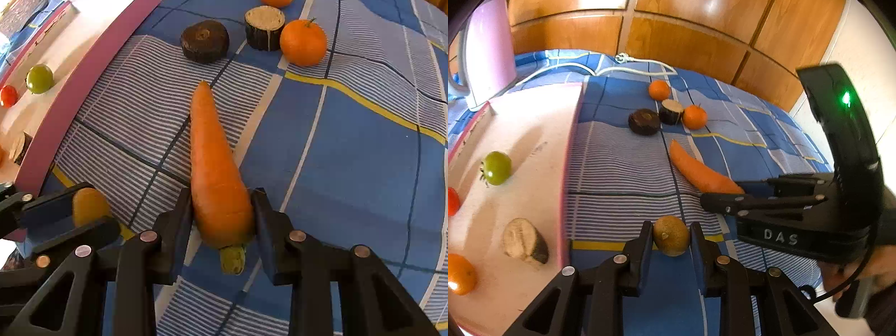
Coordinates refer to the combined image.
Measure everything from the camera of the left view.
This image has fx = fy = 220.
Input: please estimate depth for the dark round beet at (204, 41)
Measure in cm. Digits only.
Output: 15.8
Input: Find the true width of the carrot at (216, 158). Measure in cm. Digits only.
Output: 2.6
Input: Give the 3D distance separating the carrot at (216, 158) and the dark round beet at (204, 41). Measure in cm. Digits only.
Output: 9.6
